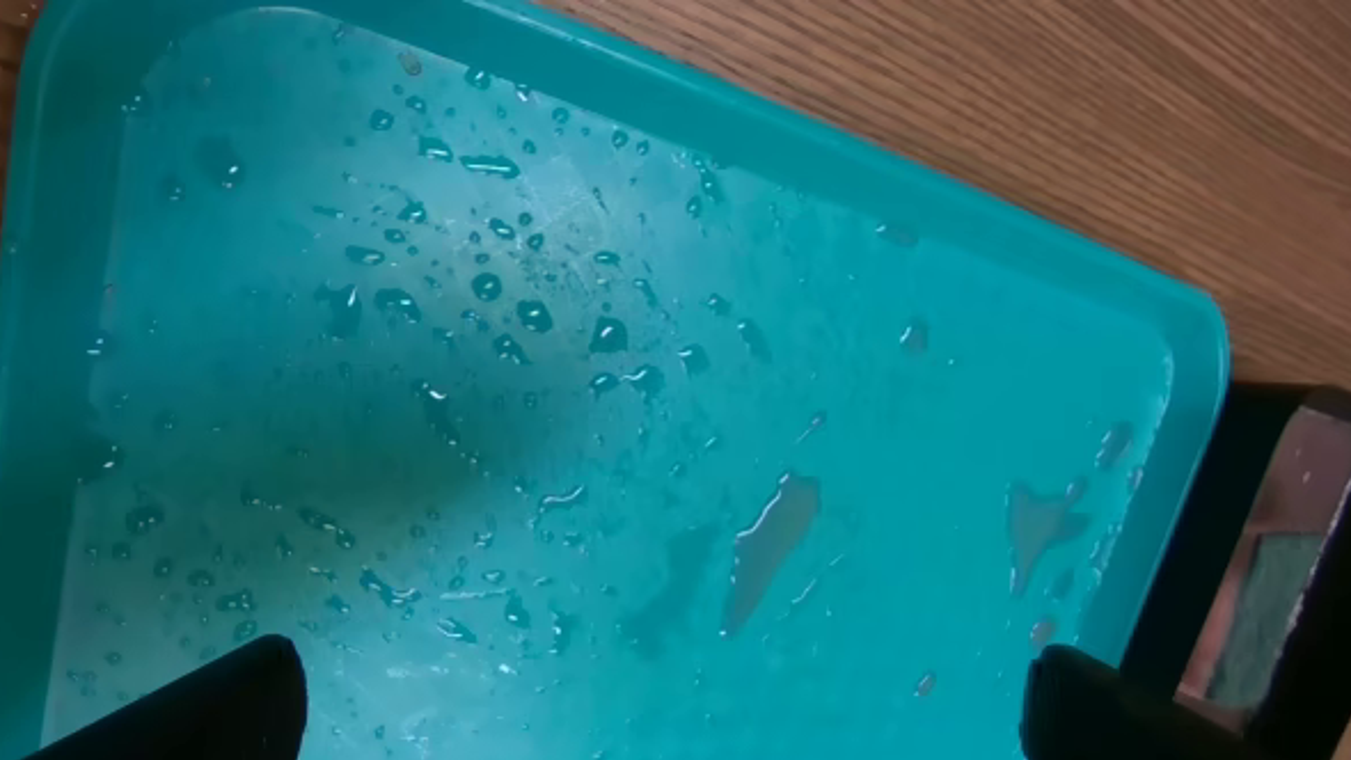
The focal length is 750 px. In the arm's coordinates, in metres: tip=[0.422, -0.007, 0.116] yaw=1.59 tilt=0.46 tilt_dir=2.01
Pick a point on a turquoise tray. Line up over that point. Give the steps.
Turquoise tray: at (536, 385)
Spot straight below the gripper: (477, 428)
Offset right in the image ~ 0.016 m
Offset up in the image ~ 0.010 m
Image right, in the arm's axes = (cos(yaw), sin(yaw)) = (cos(1.59), sin(1.59)) = (-0.019, 1.000)
Image up, in the arm's axes = (-sin(yaw), cos(yaw)) = (-1.000, -0.019)
Move = offset right * image right + offset up * image up = 0.016 * (-0.019, 1.000) + 0.010 * (-1.000, -0.019) = (-0.010, 0.016) m
New position = tip + move = (0.422, -0.007) + (-0.010, 0.016) = (0.412, 0.009) m
Distance to move = sqrt((-0.010)**2 + 0.016**2) = 0.019 m
Lined up before the move (within 0.02 m)? 0.019 < 0.02, so yes
